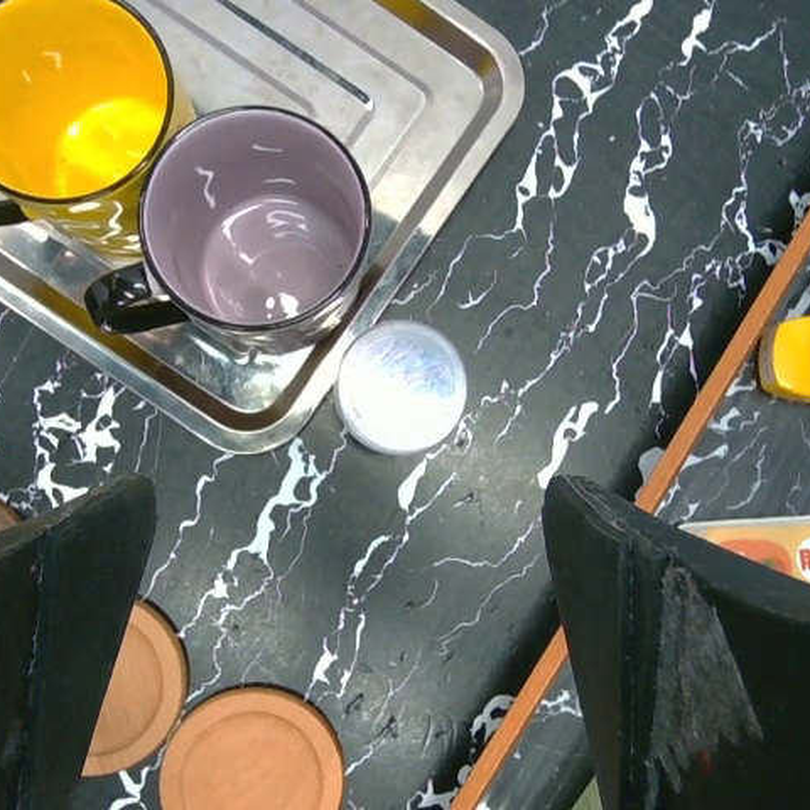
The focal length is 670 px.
Mirror the photo across its vertical centre line. From the yellow cup at x=66, y=100, which way is the purple cup at x=257, y=206 now, left or right?
Answer:
left
If a tool must reach the yellow cup at x=66, y=100 from the side facing the purple cup at x=257, y=206, is that right or left, from the camera's view?
Answer:
right
